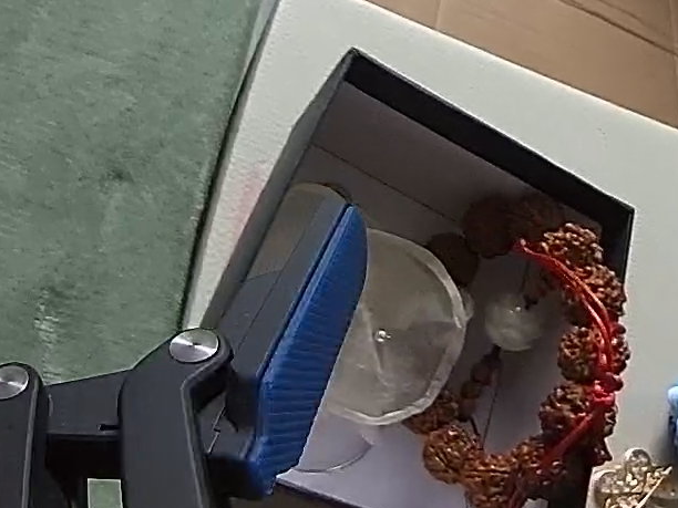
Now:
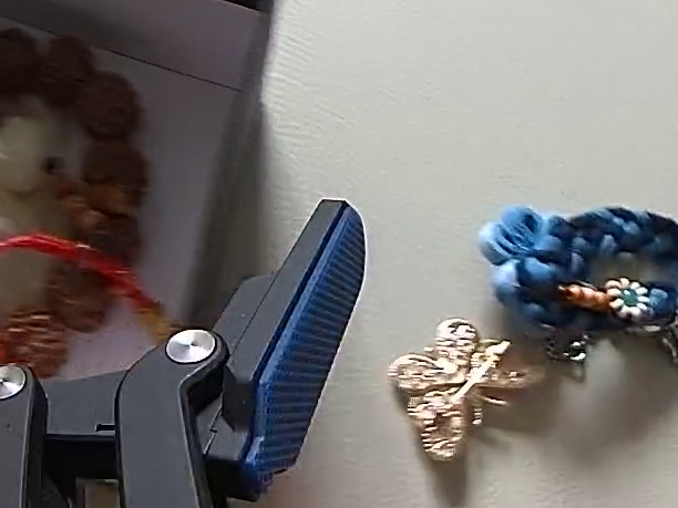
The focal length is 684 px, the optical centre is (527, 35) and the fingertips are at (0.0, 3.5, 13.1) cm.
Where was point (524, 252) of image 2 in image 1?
out of view
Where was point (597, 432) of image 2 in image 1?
out of view
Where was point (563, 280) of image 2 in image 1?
out of view
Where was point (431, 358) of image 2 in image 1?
[622, 473]
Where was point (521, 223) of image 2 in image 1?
out of view
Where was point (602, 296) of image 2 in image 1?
out of view
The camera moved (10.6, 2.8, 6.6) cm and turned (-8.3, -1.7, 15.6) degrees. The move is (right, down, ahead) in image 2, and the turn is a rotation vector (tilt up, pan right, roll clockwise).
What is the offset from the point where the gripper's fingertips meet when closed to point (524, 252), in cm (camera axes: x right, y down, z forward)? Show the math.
Same point in image 1: out of view, so can't triangulate
Depth by eye ≈ 18.1 cm
Right of the camera ≈ -0.1 cm
Down from the camera ≈ 6.0 cm
From the fingertips = (right, down, depth) − fingertips = (-0.1, 6.0, 18.1) − (0.0, 3.5, 13.1) = (-0.1, 2.5, 5.0) cm
Between the fingers? no
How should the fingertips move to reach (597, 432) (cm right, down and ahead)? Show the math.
Same point in image 1: out of view, so can't triangulate
Depth by eye ≈ 17.4 cm
Right of the camera ≈ 2.0 cm
Down from the camera ≈ 11.6 cm
From the fingertips = (right, down, depth) − fingertips = (2.0, 11.6, 17.4) − (0.0, 3.5, 13.1) = (2.0, 8.1, 4.3) cm
Between the fingers? no
